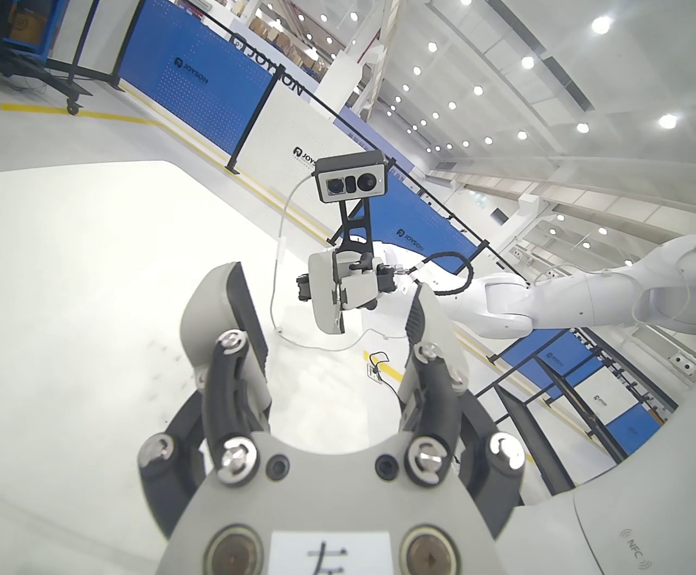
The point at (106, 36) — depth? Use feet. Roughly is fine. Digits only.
7
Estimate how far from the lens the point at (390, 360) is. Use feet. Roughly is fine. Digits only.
8
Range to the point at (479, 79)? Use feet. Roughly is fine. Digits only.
15
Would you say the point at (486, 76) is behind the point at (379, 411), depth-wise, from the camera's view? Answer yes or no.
yes
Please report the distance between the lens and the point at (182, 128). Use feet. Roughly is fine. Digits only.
9
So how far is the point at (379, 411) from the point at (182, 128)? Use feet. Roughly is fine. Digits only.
12
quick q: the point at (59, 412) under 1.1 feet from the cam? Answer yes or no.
yes
